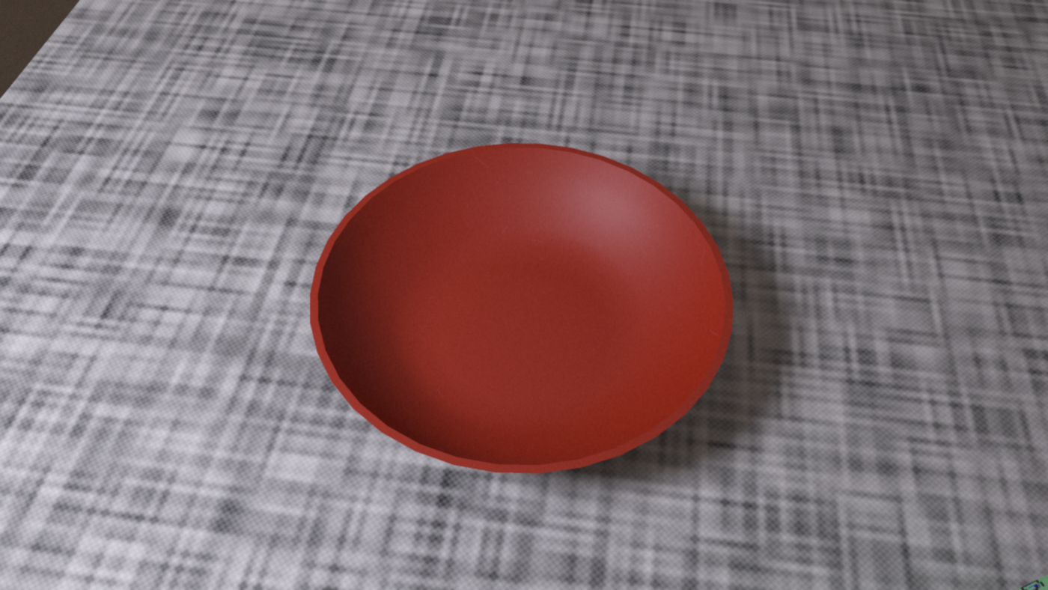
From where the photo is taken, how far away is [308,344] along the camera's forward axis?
356 millimetres

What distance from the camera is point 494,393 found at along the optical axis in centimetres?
33.7

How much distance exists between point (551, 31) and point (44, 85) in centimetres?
26.8

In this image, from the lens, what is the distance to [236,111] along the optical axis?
445 mm

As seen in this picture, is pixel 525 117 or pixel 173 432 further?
pixel 525 117

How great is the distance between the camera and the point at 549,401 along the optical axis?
1.098 ft

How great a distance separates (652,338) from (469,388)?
74 mm

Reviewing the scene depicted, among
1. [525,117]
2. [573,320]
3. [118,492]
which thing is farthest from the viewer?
[525,117]

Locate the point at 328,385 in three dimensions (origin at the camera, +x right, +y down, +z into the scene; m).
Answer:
(-0.076, 0.035, 0.343)

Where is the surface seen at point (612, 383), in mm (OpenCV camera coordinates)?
(34, 34, 339)

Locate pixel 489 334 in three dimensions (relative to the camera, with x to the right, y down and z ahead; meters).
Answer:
(-0.014, 0.016, 0.354)

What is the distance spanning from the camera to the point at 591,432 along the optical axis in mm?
317

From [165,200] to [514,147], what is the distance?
163 millimetres

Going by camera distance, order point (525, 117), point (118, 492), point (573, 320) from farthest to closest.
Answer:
point (525, 117) → point (573, 320) → point (118, 492)

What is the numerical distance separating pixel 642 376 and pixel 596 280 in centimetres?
5.4

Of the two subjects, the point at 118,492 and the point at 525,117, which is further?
the point at 525,117

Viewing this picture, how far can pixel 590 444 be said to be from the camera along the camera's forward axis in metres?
0.31

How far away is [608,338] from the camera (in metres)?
0.35

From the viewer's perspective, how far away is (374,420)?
29.7 cm

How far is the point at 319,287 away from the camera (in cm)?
33.3

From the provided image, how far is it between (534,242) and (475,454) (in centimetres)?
11.6

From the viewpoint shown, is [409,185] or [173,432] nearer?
[173,432]

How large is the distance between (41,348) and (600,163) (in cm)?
24.0
